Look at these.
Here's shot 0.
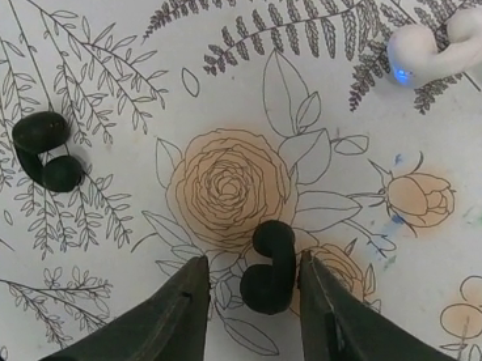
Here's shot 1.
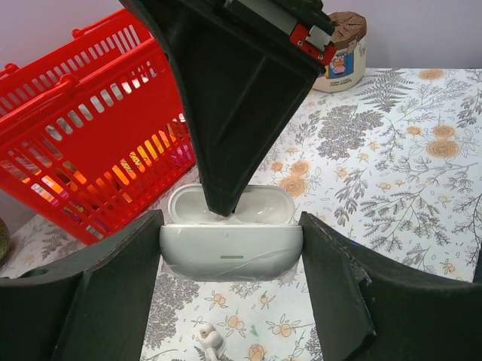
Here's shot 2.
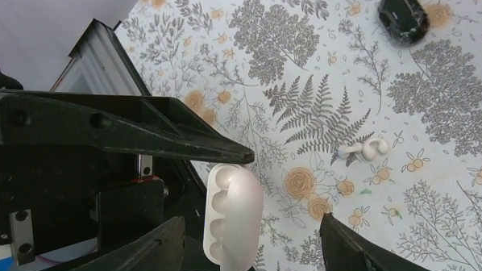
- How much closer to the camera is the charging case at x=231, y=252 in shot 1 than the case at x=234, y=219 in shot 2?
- 0.046 m
